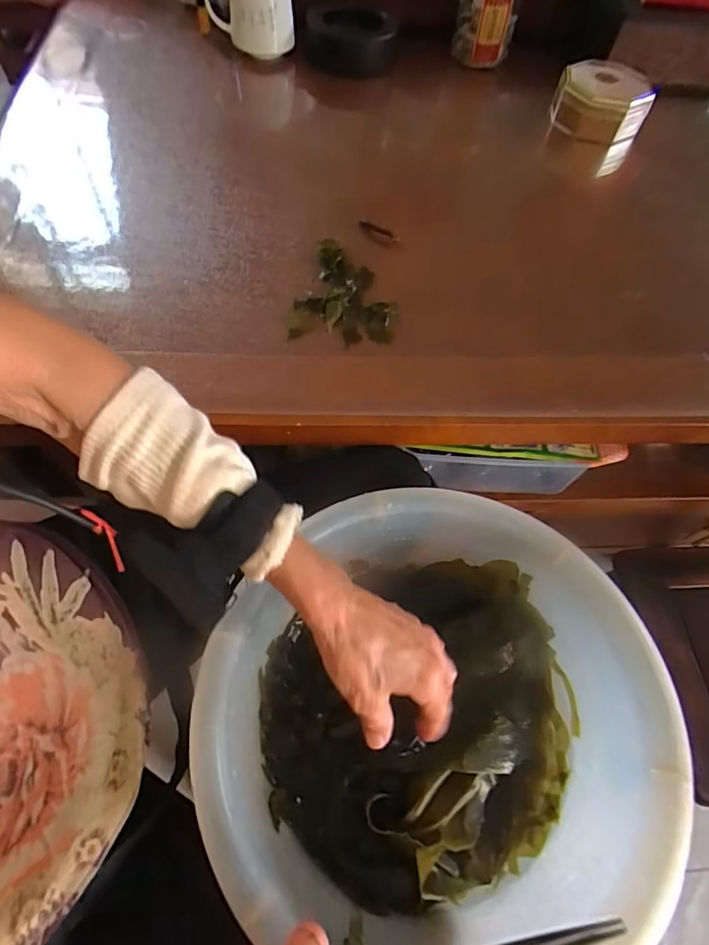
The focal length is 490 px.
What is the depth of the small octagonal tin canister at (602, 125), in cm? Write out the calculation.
Opposite edges: (644, 75), (591, 174)
True span ~ 16.1 cm
Span in the image = sqrt((644 - 591)**2 + (174 - 75)**2) = 112 px
Depth = focal length * true span / span in the image = 490 * 16.1 / 112 = 70.4 cm
